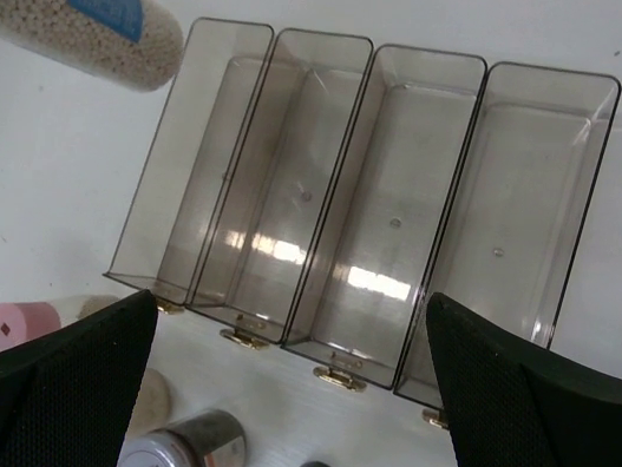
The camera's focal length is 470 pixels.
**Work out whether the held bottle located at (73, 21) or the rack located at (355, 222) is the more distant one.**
The rack.

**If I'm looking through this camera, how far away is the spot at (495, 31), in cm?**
36.7 cm.

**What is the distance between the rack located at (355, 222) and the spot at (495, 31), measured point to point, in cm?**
18.7 cm.

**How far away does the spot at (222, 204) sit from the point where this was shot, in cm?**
41.6 cm.

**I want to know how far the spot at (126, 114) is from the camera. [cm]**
46.5 cm.

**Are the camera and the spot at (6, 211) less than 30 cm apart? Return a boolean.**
False

